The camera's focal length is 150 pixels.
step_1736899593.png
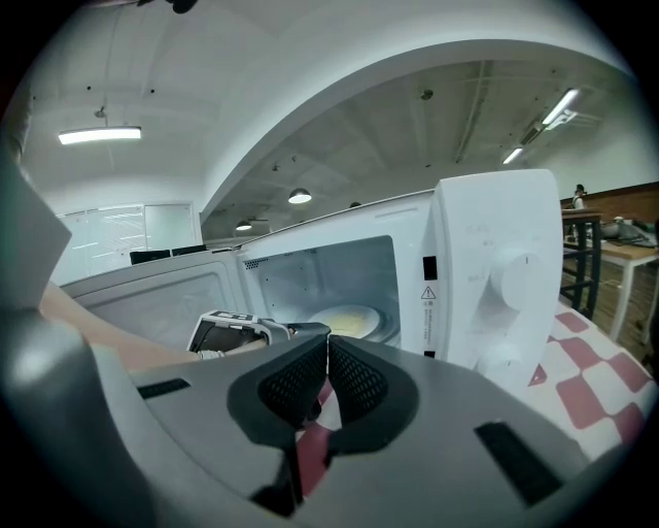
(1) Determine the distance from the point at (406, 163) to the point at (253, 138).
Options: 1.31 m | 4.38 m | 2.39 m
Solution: 4.38 m
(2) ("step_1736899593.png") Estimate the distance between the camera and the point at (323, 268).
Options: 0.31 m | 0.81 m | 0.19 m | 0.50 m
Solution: 0.50 m
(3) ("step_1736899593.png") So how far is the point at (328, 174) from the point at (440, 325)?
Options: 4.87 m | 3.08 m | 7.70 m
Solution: 4.87 m
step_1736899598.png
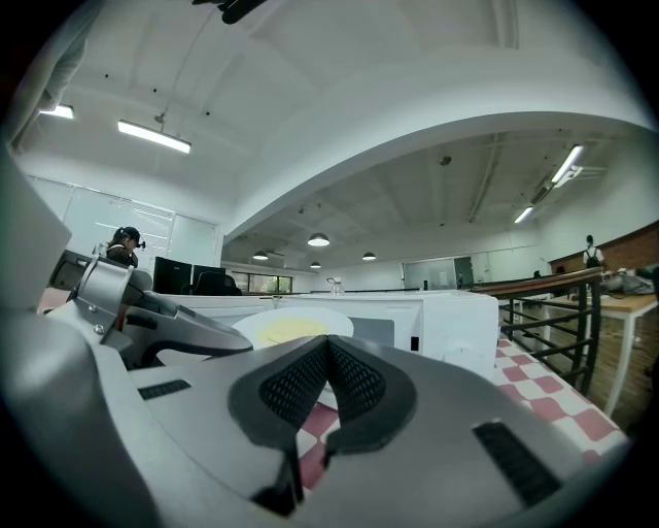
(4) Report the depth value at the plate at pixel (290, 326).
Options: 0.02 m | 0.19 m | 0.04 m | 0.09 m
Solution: 0.19 m
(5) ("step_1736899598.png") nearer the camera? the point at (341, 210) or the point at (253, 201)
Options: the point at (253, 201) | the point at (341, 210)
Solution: the point at (253, 201)
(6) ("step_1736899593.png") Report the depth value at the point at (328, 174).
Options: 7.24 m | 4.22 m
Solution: 4.22 m
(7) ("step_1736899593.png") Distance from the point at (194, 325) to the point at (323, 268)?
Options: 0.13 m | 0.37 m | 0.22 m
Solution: 0.37 m
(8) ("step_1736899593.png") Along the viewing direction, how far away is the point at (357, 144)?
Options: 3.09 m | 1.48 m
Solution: 3.09 m
